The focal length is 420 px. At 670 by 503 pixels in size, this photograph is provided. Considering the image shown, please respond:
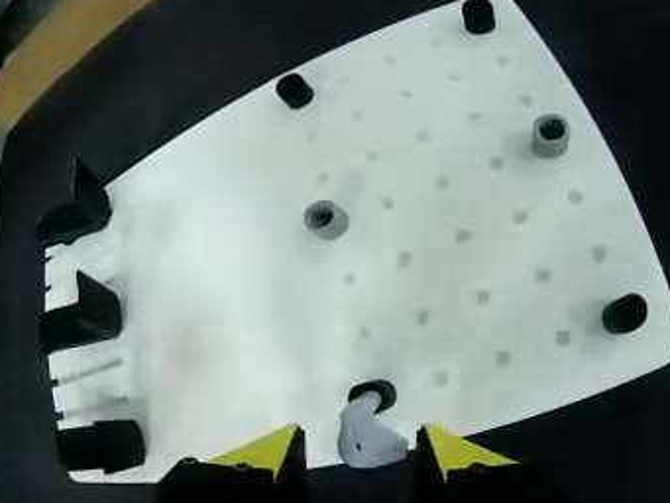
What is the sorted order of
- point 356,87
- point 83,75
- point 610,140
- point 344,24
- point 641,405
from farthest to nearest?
point 83,75, point 344,24, point 356,87, point 610,140, point 641,405

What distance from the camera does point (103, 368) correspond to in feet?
0.596

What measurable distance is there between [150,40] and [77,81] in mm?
101

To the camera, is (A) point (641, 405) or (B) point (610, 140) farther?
(B) point (610, 140)

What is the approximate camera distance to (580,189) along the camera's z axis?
11.6 centimetres

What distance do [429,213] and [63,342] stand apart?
0.583 ft

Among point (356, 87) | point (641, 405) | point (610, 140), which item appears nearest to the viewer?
point (641, 405)

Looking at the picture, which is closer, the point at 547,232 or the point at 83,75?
the point at 547,232

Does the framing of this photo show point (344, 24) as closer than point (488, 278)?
No

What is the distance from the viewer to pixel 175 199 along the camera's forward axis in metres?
0.183

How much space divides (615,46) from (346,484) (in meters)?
0.199

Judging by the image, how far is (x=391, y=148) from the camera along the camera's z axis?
14.5cm

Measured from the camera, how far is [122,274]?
0.617ft

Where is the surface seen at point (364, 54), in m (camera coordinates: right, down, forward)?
(0.011, -0.084, 0.161)

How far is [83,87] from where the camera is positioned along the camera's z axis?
282mm

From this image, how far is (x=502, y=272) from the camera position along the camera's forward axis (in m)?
0.121

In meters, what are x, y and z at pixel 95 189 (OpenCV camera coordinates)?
(-0.125, -0.034, 0.189)

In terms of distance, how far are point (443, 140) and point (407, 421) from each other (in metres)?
0.095

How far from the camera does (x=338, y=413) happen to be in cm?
13.0

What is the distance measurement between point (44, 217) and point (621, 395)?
28.0 cm

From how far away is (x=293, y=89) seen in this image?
0.158 meters

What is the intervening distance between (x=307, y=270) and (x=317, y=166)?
4.0 cm

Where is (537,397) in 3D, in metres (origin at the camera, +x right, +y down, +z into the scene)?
(0.060, 0.043, 0.108)
